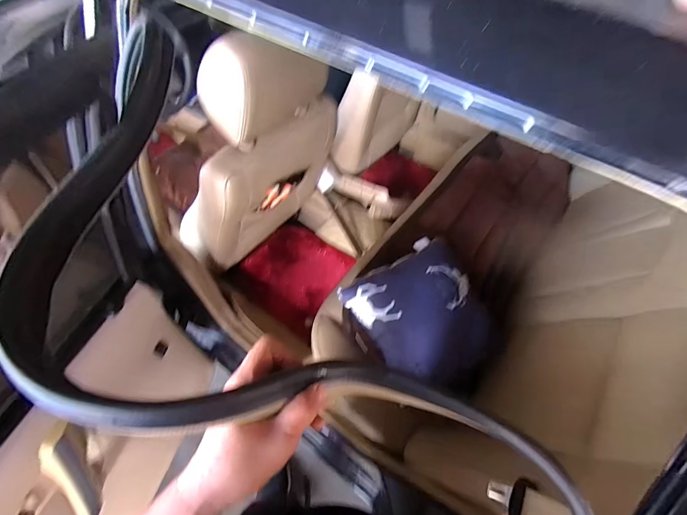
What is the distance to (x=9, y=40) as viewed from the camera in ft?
4.018

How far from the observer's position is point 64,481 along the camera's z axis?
55.1 cm

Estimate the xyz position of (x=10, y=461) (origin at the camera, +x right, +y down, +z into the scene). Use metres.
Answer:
(-0.475, 0.291, 0.475)

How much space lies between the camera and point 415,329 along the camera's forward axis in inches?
32.70

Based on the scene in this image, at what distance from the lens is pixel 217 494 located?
0.854 feet

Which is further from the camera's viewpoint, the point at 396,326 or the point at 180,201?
the point at 180,201

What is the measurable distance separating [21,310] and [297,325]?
1245mm

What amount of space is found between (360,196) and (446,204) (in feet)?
1.276

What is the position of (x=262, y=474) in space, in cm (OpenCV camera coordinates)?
(-6.5, 17.5, 27.0)

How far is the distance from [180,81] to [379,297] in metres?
1.149

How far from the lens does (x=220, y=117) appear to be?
2.207ft

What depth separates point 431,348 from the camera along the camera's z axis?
82.9 cm

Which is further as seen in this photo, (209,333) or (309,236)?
(309,236)

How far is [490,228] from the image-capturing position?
3.711ft

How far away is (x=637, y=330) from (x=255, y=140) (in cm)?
90.3

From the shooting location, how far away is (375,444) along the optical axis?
2.833 ft

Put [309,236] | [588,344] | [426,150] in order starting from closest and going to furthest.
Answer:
[588,344]
[309,236]
[426,150]

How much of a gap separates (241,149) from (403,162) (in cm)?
121.1

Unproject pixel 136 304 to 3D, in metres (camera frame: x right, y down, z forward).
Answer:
(-0.394, 0.090, 0.637)

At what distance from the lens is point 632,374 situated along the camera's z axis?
0.605 metres

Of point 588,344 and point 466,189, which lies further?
point 466,189

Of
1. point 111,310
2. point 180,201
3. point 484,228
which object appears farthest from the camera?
point 180,201

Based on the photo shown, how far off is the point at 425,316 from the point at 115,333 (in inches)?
25.95
